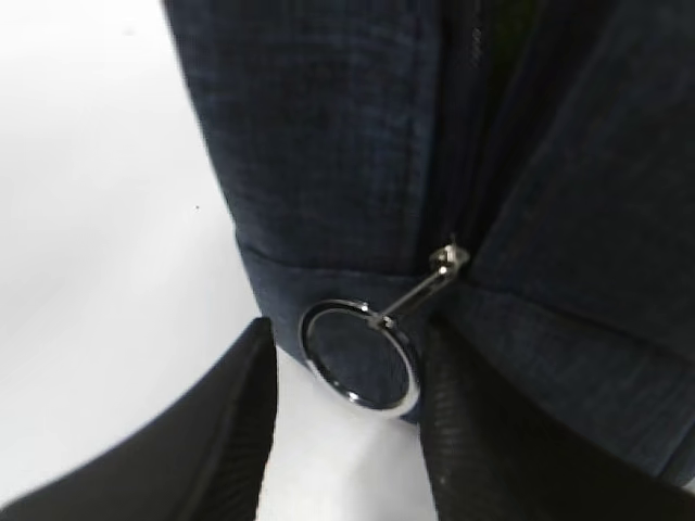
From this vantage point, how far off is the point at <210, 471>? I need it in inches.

2.6

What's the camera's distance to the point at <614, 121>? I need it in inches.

2.4

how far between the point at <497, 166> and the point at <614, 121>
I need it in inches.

0.7

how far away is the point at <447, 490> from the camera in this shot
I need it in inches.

3.7

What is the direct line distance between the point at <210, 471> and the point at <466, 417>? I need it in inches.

1.5

